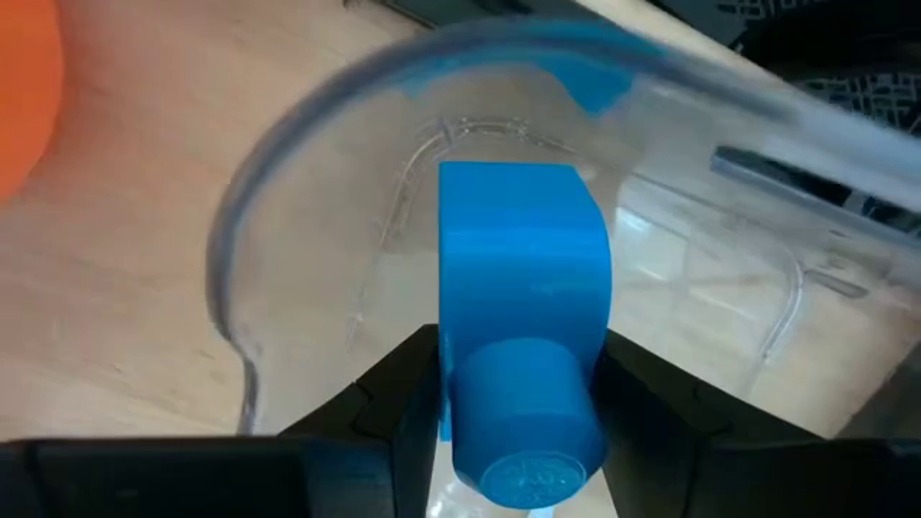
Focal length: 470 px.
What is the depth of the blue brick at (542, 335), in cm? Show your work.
Physical size ≈ 3.0 cm
Edges: (441, 335), (605, 335)
Apparent size = 605 - 441 = 164 px
Depth = focal length * physical size / apparent size = 470 * 3.0 / 164 = 8.6 cm
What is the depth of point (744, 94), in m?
0.13
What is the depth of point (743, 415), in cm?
6.2
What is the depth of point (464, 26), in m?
0.12
